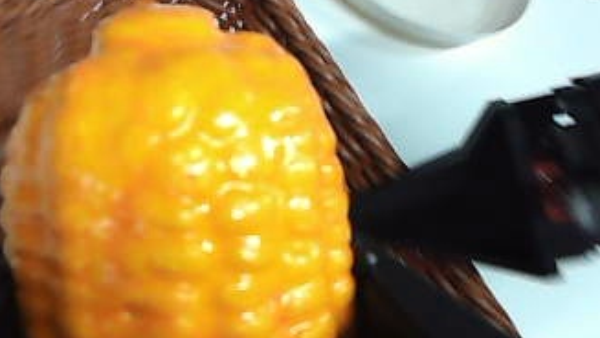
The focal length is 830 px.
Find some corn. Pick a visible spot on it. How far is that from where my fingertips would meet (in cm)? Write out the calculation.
Where the fingertips would meet: at (186, 261), depth ≈ 13.3 cm
Corn: at (175, 212), depth ≈ 9.6 cm
Forward = object depth − fingertip depth = 9.6 − 13.3 = -3.7 cm
Right of the fingertips ≈ -0.1 cm
Down from the fingertips ≈ -1.3 cm
Total distance = √(forward² + right² + down²) = √((-3.7)² + (-0.1)² + (-1.3)²) = 3.9 cm
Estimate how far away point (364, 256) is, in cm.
12.0
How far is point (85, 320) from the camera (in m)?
0.100
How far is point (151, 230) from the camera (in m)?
0.097
